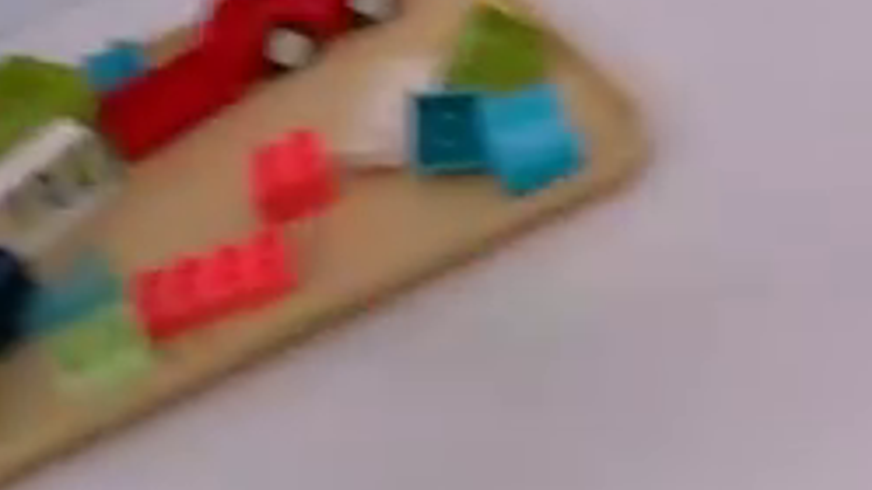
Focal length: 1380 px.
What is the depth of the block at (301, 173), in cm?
54.2
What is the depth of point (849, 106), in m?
0.52
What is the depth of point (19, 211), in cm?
57.6
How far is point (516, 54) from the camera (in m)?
0.58
